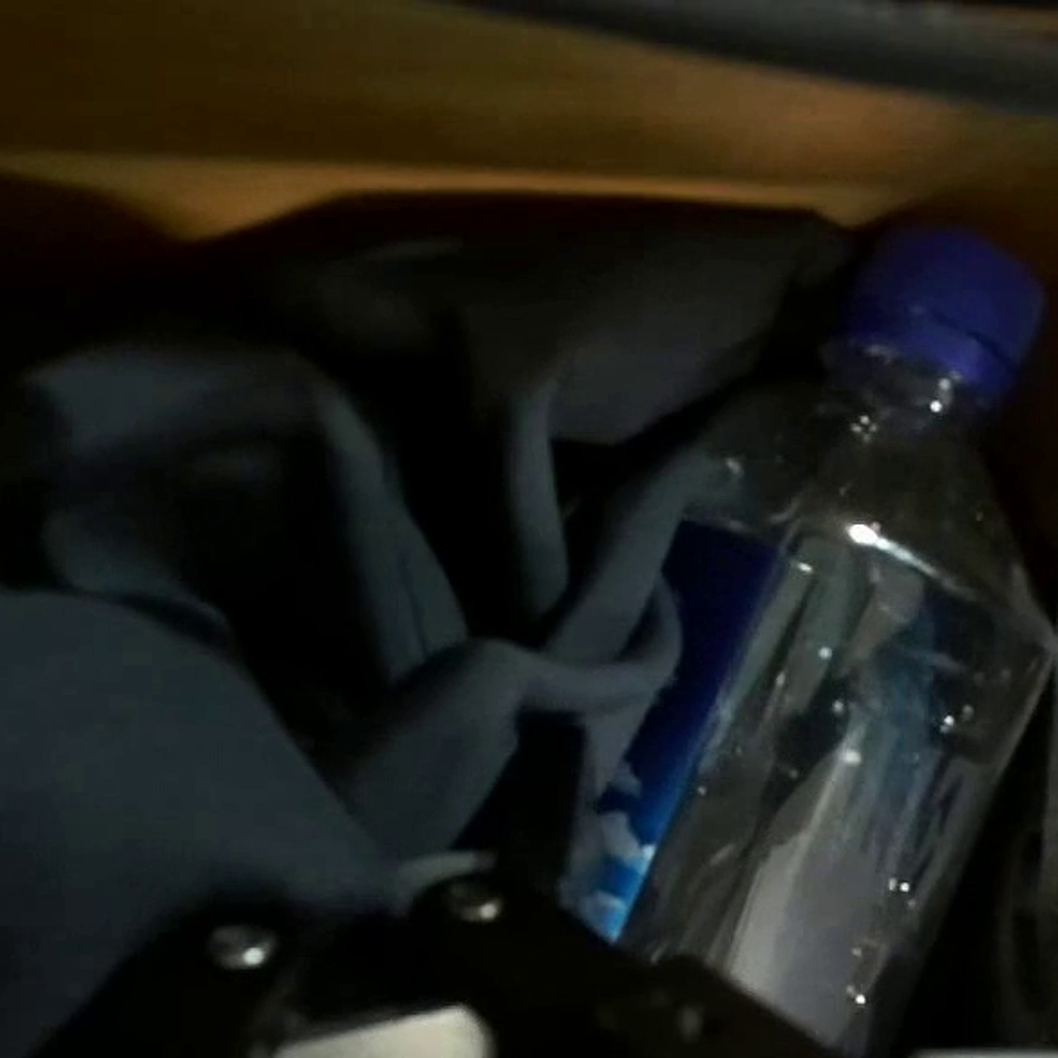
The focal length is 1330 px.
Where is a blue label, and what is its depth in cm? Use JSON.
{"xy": [722, 563], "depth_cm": 17.1}
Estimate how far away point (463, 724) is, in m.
0.141
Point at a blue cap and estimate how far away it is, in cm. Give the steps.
Position in the image: (946, 301)
Opposite edges: (863, 265), (1031, 340)
Span in pixels = sqrt((1031 - 863)**2 + (340 - 265)**2) = 184 px
Real span ~ 2.8 cm
Distance from the camera = focal length * real span / span in pixels = 1330 * 2.8 / 184 = 20.2 cm
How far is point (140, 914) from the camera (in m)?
0.112
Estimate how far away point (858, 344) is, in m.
0.194
